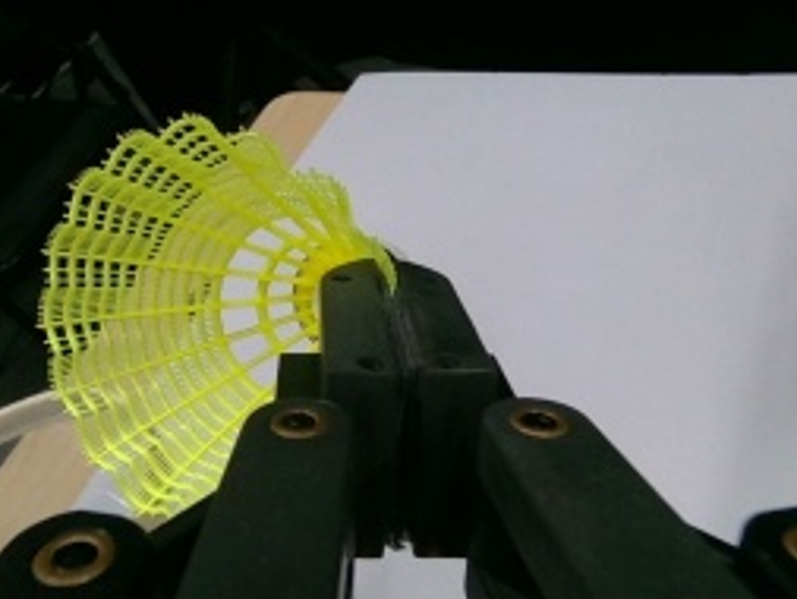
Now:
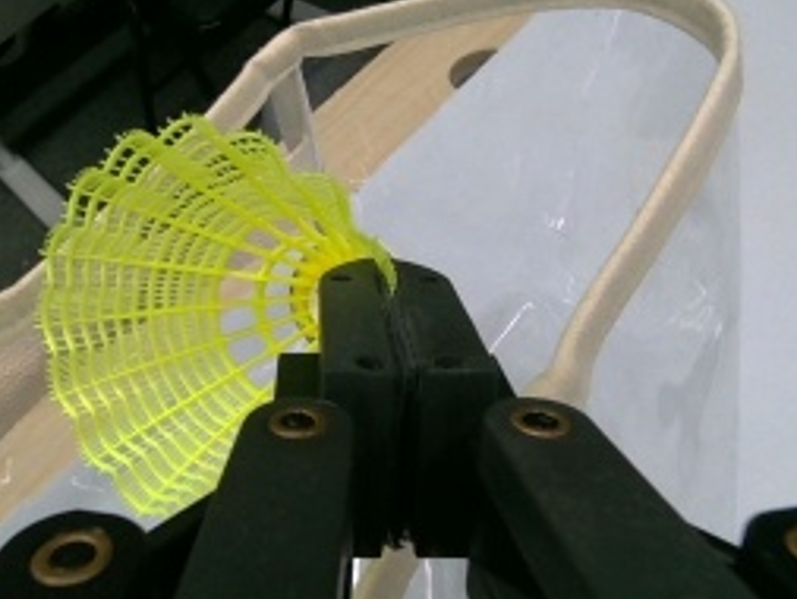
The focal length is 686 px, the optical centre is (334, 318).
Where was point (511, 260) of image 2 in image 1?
hidden
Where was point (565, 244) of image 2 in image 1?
hidden
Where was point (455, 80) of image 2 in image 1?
hidden
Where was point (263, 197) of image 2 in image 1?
moved
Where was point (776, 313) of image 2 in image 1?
hidden
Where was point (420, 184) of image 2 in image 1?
hidden
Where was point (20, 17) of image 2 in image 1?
out of view
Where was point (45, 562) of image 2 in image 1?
on the gripper
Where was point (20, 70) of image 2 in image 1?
out of view
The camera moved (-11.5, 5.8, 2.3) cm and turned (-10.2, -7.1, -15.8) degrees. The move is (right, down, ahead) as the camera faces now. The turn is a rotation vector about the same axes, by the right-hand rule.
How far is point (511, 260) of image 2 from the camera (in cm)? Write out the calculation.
Match in image 1: hidden, so can't triangulate
Depth by eye ≈ 37.4 cm
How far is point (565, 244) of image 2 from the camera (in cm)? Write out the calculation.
Match in image 1: hidden, so can't triangulate
Depth by eye ≈ 37.2 cm
